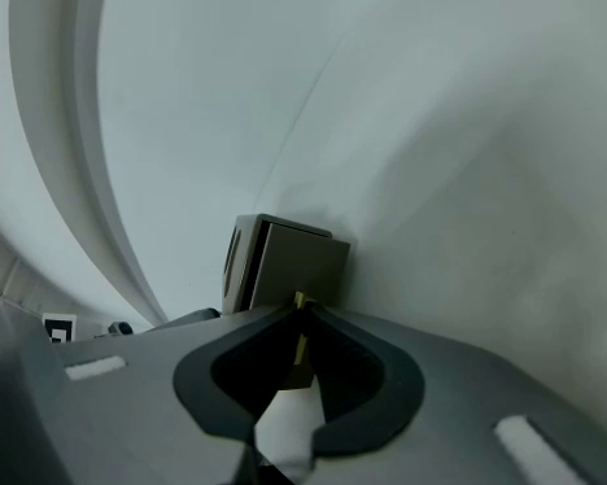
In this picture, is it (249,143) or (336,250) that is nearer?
(336,250)

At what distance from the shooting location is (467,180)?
0.08 m

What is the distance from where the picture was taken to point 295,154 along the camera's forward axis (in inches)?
13.66

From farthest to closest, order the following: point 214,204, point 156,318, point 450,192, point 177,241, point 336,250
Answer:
point 156,318 → point 177,241 → point 214,204 → point 336,250 → point 450,192

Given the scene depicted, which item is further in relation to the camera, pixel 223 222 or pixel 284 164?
pixel 223 222

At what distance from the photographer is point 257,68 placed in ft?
0.99

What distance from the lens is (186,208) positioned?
662 mm

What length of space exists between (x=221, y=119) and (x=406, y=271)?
49.6 centimetres

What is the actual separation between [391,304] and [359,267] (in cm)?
4.0

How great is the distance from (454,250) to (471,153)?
55mm

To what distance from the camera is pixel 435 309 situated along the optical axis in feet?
0.30

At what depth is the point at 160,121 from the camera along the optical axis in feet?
1.25

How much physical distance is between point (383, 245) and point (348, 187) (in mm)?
78

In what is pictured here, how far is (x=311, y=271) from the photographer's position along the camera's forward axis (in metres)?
0.13

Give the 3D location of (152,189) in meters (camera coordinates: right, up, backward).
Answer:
(-0.536, 0.168, -0.578)

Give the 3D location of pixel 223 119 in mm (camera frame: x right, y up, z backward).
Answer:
(-196, 289, -395)

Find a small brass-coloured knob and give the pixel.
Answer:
[300, 300]

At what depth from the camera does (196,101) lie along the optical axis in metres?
0.35
